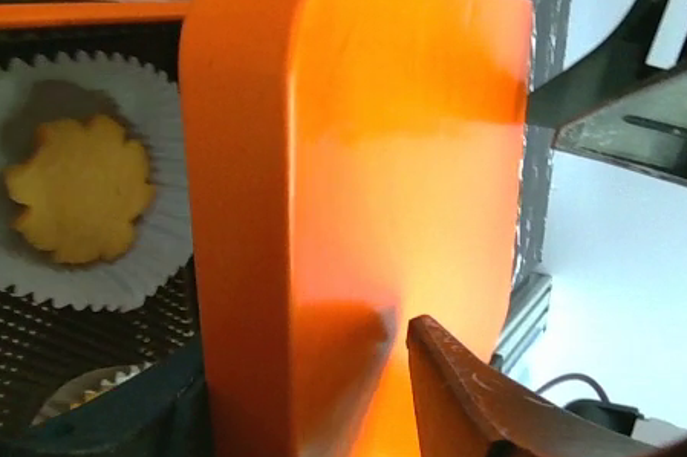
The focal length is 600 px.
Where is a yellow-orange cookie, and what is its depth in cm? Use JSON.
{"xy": [83, 187], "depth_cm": 16.9}
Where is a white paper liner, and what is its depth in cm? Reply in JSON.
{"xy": [0, 106], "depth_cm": 14.3}
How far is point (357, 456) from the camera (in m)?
0.132
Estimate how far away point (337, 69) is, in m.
0.087
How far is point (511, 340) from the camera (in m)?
0.673
